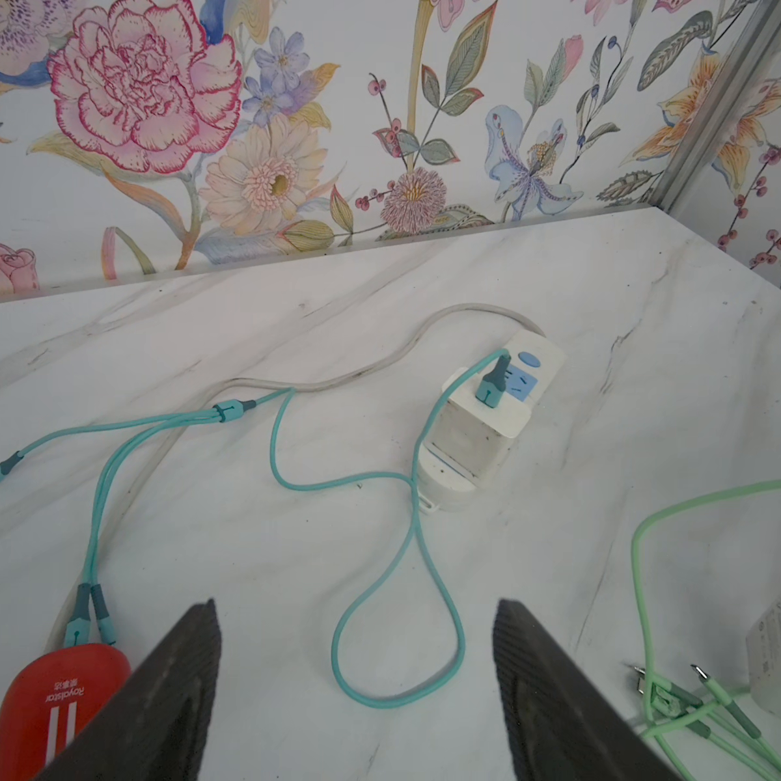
fingertips to the red shaver seen at column 57, row 698: Left 0.14 m, down 0.12 m, forward 0.05 m.
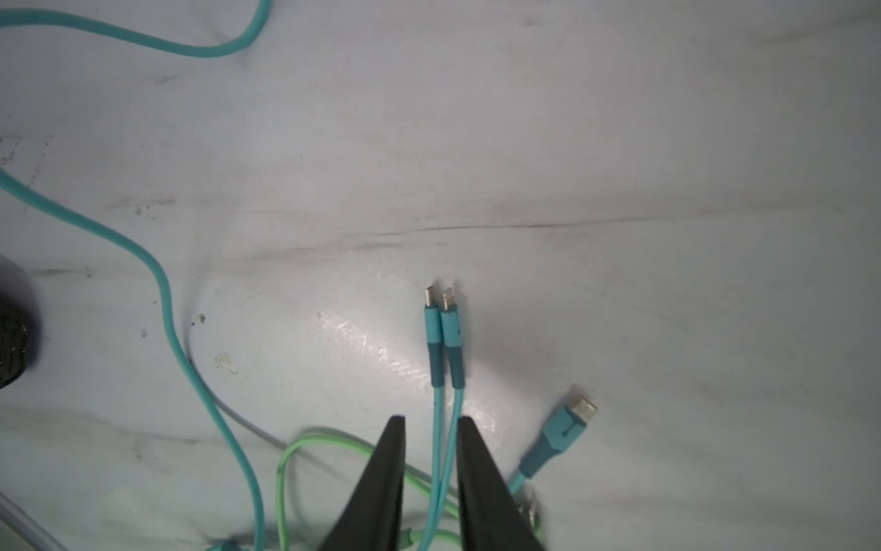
fingertips to the teal leads seen at column 451, row 328: Right 0.01 m, up 0.01 m, forward 0.04 m.
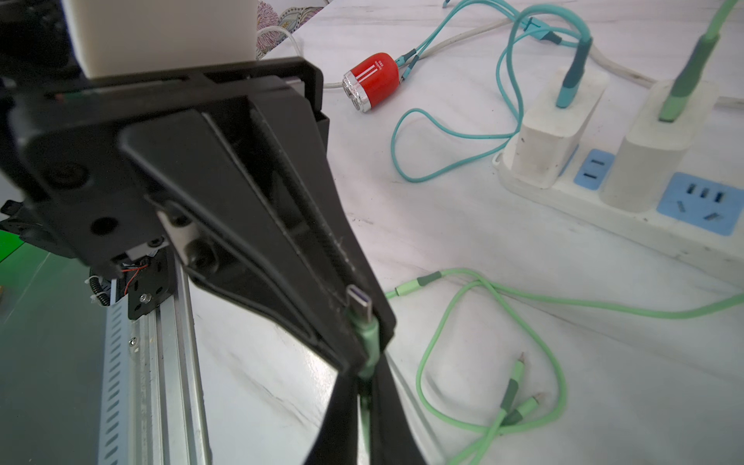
fingertips to the white charger block seen at column 652, row 148: Right 0.15 m, up 0.06 m, forward 0.08 m.
